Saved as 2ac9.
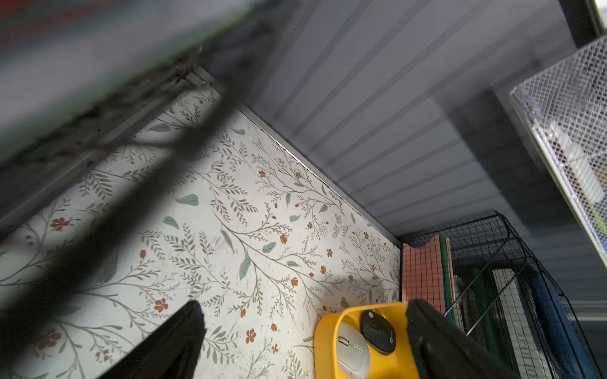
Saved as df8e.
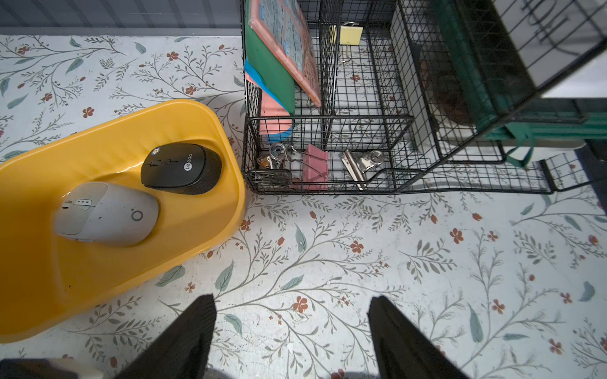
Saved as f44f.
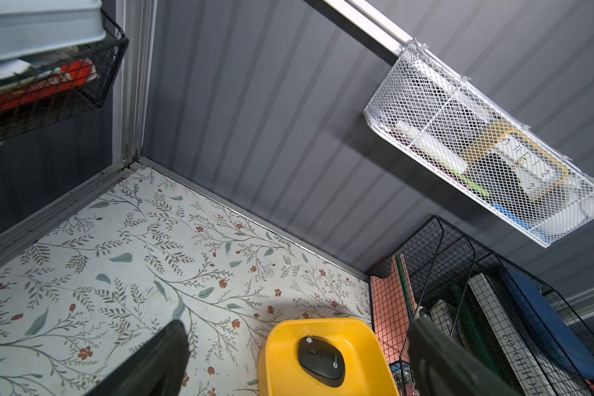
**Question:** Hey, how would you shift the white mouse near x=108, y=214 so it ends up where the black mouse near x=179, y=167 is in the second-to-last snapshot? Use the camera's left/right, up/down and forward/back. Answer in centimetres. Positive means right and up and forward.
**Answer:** 5.8, 4.8, 3.3

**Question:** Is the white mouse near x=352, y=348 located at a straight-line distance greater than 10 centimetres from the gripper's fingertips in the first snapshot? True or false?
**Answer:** true

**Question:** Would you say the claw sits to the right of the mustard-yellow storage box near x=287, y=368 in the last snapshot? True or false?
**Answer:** true

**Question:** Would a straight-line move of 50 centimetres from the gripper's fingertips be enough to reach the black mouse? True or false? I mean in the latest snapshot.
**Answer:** true

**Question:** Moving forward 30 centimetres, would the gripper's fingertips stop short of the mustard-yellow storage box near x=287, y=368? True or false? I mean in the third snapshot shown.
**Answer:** false

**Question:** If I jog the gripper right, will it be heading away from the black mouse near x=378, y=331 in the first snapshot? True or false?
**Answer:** false

